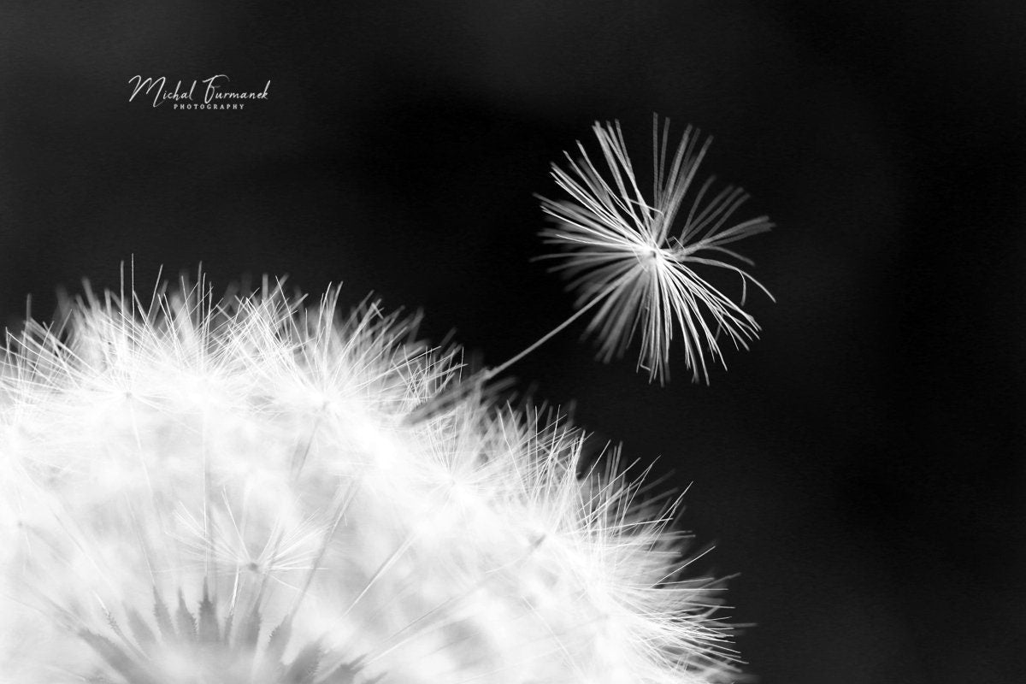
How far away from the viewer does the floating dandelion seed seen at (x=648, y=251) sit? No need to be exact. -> Around 5 cm.
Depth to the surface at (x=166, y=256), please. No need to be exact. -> The depth is 6 cm.
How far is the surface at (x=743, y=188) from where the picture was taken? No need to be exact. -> Somewhere near 5 cm.
